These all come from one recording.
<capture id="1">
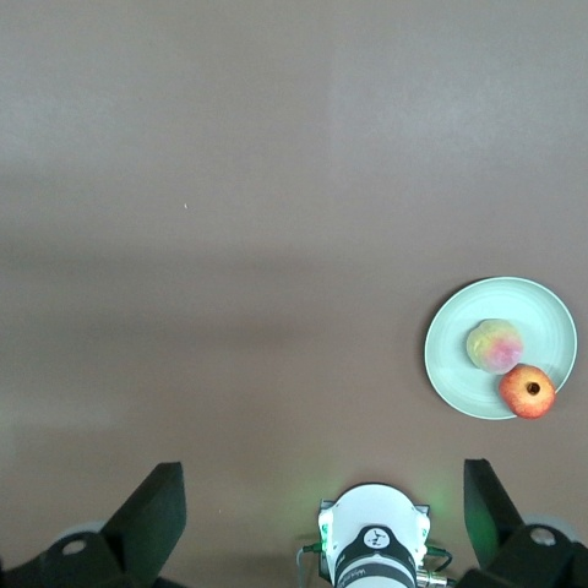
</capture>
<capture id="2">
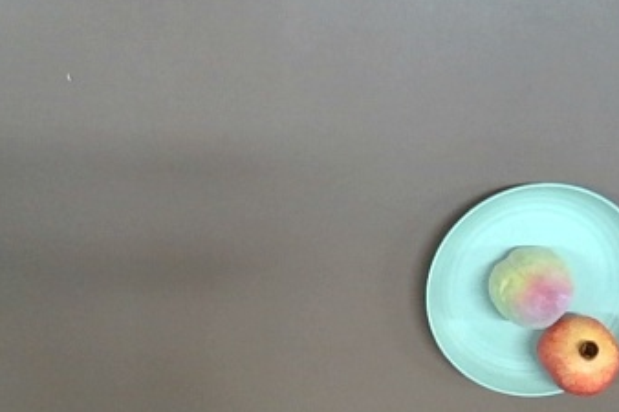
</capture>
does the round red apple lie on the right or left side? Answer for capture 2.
right
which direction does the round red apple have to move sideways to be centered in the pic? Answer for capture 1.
left
